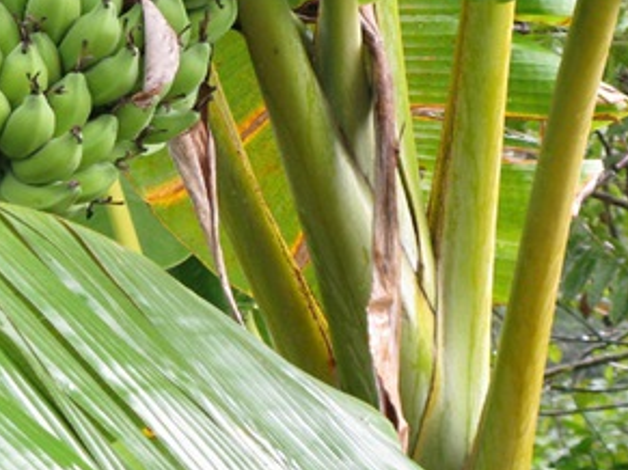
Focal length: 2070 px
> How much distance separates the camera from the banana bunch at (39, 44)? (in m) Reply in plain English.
The image puts the banana bunch at (39, 44) at a depth of 2.22 m.
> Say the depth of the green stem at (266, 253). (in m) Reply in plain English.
The range from the camera to the green stem at (266, 253) is 2.58 m.
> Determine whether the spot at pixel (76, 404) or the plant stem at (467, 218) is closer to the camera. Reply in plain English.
Looking at the spot at pixel (76, 404) and the plant stem at (467, 218), the camera sits closer to the spot at pixel (76, 404).
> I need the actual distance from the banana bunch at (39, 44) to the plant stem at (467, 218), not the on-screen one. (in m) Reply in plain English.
Taking depth into account, the banana bunch at (39, 44) and the plant stem at (467, 218) are 0.69 m apart.
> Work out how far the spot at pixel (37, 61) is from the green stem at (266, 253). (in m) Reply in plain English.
The distance from the spot at pixel (37, 61) to the green stem at (266, 253) is 0.53 m.
